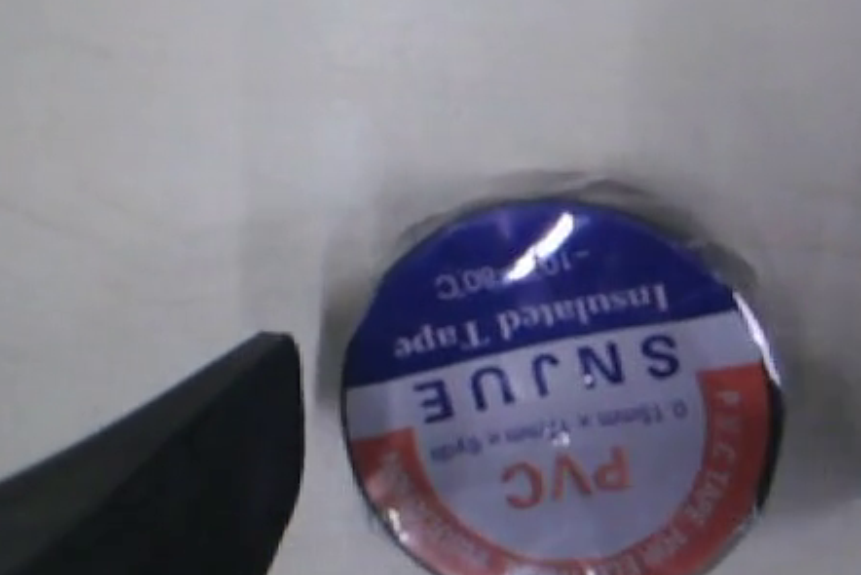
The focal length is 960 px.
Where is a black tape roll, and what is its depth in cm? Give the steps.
Pixel: (560, 416)
Edges: (371, 301), (750, 518)
Apparent span = √((750 - 371)² + (518 - 301)²) = 437 px
Actual span ≈ 5.0 cm
Distance from the camera = focal length × actual span / apparent span = 960 × 5.0 / 437 = 11.0 cm
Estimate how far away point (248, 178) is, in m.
0.130
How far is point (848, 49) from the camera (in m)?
0.118
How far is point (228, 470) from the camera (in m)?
0.086
